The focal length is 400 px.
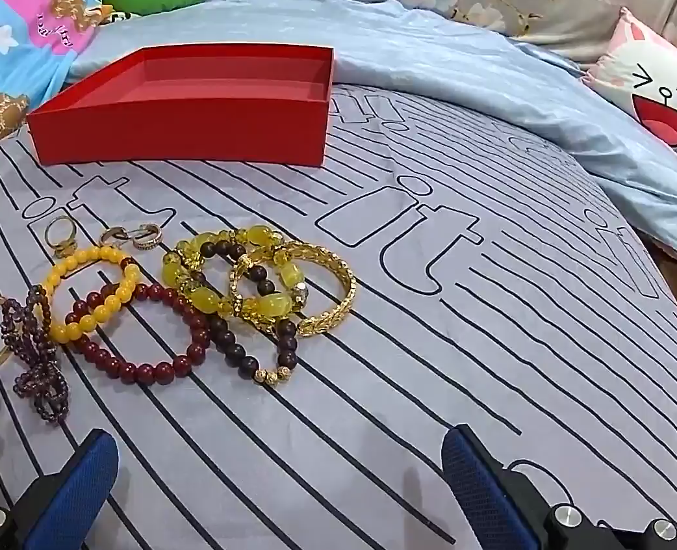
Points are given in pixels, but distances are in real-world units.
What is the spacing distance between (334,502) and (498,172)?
30.2cm

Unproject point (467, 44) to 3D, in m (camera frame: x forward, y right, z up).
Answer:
(0.810, 0.320, 0.547)

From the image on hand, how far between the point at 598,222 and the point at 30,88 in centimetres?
66.2

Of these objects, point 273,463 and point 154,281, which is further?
point 154,281

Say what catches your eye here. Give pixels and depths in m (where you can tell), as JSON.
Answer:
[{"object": "pink cartoon cushion", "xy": [661, 92]}, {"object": "dark red bead bracelet", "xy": [148, 333]}, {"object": "yellow bead bracelet", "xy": [93, 294]}, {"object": "light blue blanket", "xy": [505, 73], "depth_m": 0.611}, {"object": "empty red box", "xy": [180, 118], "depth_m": 0.251}, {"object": "purple bead strand", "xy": [41, 352]}]

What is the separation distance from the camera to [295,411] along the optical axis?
0.475 feet

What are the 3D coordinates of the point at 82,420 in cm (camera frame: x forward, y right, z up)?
(12.4, -9.7, -5.5)

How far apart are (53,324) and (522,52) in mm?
1268

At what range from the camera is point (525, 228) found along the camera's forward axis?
0.266m

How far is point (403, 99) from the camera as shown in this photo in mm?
439

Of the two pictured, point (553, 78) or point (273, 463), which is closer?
point (273, 463)

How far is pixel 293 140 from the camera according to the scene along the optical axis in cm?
26.7

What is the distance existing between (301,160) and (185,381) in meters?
0.183

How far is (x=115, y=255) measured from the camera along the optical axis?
7.45 inches

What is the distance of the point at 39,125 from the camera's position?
0.240 meters

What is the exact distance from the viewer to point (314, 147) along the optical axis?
27.0cm

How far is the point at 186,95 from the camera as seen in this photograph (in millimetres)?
396

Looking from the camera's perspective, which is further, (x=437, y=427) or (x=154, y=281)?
(x=154, y=281)
